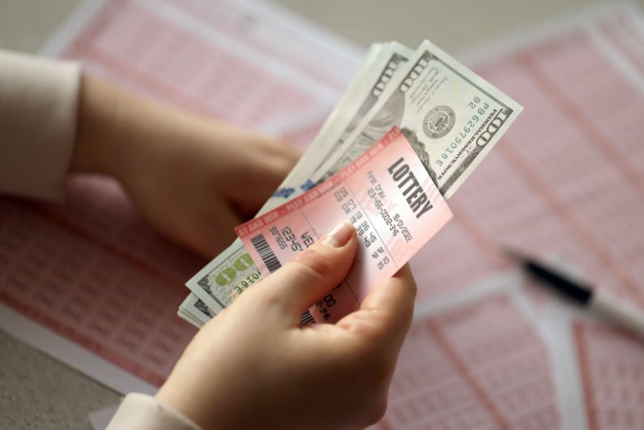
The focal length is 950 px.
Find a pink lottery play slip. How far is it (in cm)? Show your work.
Position in the image: (373, 215)
Edge pixels: (260, 271), (432, 182)
Apparent span = sqrt((432 - 260)**2 + (271 - 182)**2) = 194 px
Physical span ~ 8.2 cm
Distance = focal length * physical span / apparent span = 950 * 8.2 / 194 = 40.2 cm
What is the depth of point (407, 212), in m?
0.396
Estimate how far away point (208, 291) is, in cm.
40.4
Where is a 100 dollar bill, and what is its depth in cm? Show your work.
Position in the image: (405, 104)
Edge pixels: (186, 283), (478, 77)
Apparent span = sqrt((478 - 186)**2 + (283 - 77)**2) = 357 px
Physical span ~ 15.6 cm
Distance = focal length * physical span / apparent span = 950 * 15.6 / 357 = 41.5 cm
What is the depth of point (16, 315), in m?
0.464
